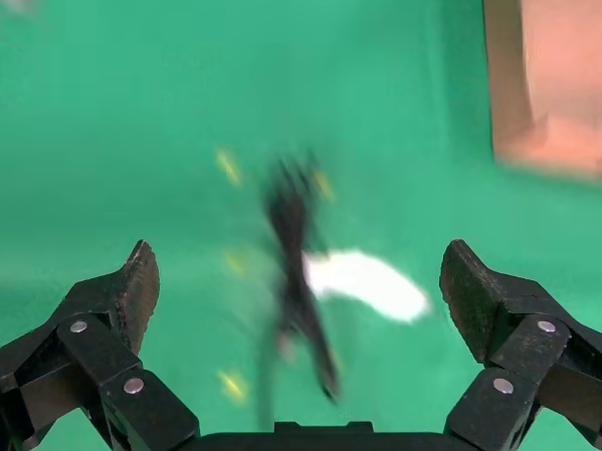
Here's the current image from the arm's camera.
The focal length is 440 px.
> Quick one: depth of the surface at [317, 77] (centimeters)? Round it.
~32 centimeters
> If you stretched a string from the surface at [349, 244] straight to the surface at [197, 45], how long would it be (centimeters)? Round it.
~17 centimeters
> How far away does the surface at [197, 45] sit from the point where this was shot (centimeters)? Round it.
~30 centimeters
> Camera distance of the surface at [175, 185] (centimeters)? Round it.
~27 centimeters
> Give me the range from the camera to the surface at [342, 72]. (in centimeters) Round it.
~32 centimeters
> How far is the surface at [349, 244] from me, looking through this camera (centimeters)? Round it.
~29 centimeters
> From the camera, how far is the surface at [328, 235] (centimeters)? Round it.
~29 centimeters
> Distance of the surface at [414, 349] from camera < 20 centimeters?
no
